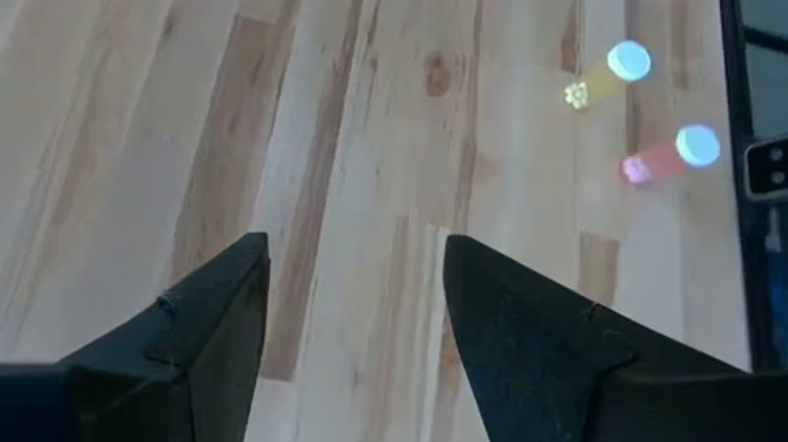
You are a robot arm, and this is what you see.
Which way is the pink bottle seen at (667, 160) from the gripper, left or right? Reply in plain English. Answer: The answer is right.
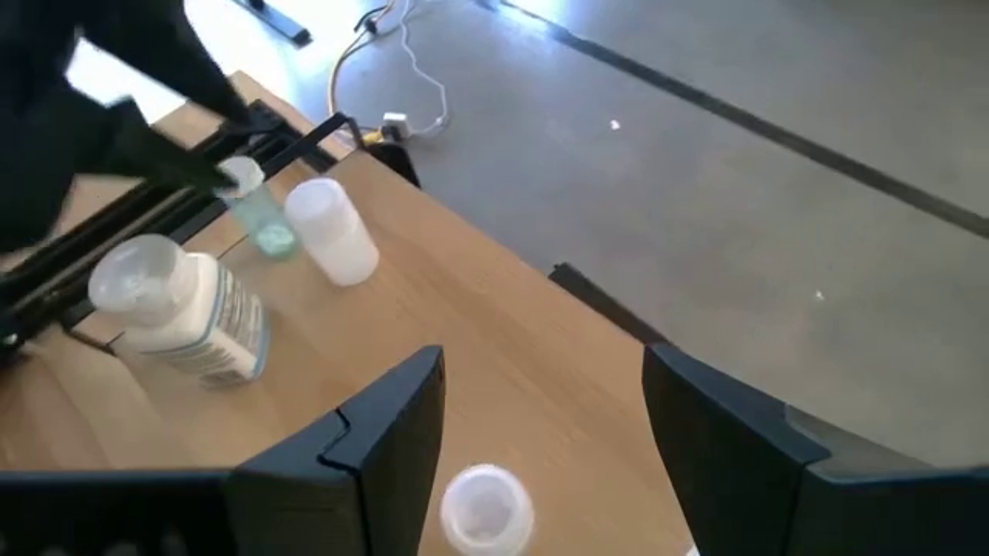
Which way is the cap seen at (486, 507) from the gripper, left or right? Reply in plain English. Answer: The answer is left.
